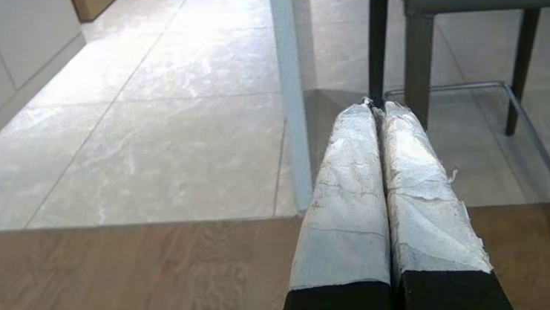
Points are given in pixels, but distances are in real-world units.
1. What's the spatial distance between the point at (x=119, y=24) and the point at (x=502, y=225)?
1.99 m.
2. The point at (x=45, y=290) or the point at (x=496, y=152): which one is nearer the camera?
The point at (x=45, y=290).
3. how far past the point at (x=502, y=225) is the point at (x=119, y=24), depth-wise
1.34 m.
4. Q: distance between the point at (x=44, y=36) and the point at (x=496, y=152)?
1.67 m.
